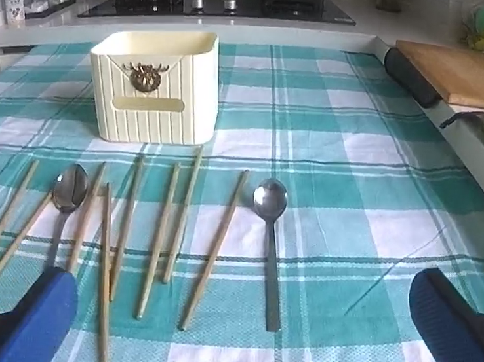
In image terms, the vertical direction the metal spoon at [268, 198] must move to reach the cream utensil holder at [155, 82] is up.
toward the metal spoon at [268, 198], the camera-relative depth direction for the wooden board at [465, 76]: closer
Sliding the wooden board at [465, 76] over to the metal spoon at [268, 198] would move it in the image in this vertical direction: down.
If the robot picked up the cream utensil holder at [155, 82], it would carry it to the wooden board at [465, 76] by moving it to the right in the frame.
